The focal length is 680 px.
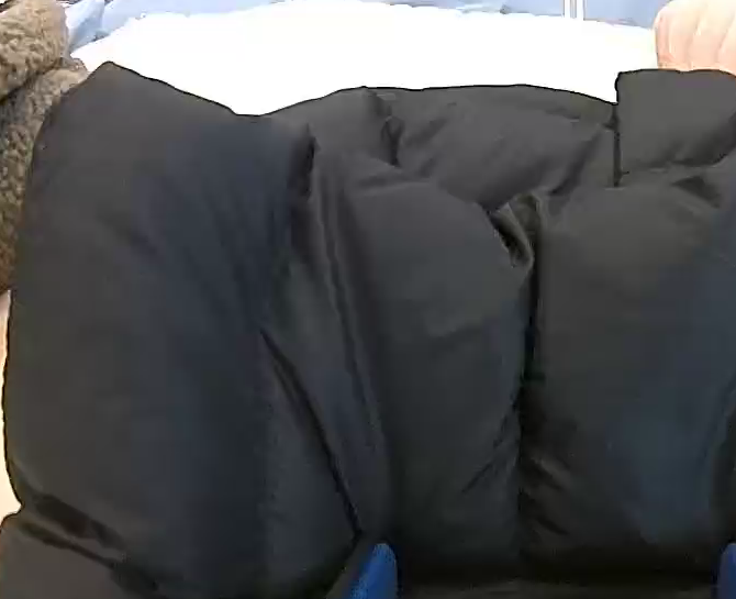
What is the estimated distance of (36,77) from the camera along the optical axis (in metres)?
0.221

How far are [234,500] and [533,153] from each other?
10.3 cm

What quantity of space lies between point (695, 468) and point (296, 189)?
85 mm

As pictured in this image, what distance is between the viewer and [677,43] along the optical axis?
1.230ft

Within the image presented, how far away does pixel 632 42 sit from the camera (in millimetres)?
540

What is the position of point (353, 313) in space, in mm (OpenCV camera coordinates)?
(-2, 2, 113)

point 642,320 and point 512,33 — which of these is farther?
point 512,33

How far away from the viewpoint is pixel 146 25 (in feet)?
2.020

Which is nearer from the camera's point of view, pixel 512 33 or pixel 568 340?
pixel 568 340

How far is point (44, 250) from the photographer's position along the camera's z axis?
11.1 centimetres

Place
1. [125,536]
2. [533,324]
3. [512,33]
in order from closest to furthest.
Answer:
[125,536], [533,324], [512,33]

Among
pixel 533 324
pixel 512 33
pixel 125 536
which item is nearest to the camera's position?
pixel 125 536

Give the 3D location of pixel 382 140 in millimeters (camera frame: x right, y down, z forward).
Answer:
(2, -39, 165)

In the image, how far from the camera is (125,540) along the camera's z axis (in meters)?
0.093

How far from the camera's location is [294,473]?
10.7 centimetres

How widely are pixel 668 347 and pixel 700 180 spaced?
0.038 meters

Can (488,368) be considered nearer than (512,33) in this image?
Yes

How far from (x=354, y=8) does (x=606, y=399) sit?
1.953 feet

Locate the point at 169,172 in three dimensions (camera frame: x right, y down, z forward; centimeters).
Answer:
(-3.4, -2.2, 11.1)

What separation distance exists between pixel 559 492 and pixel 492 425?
1.6cm

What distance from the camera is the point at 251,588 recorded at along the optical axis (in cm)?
9.7

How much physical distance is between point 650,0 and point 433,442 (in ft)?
2.510

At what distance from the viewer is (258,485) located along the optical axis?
0.346ft
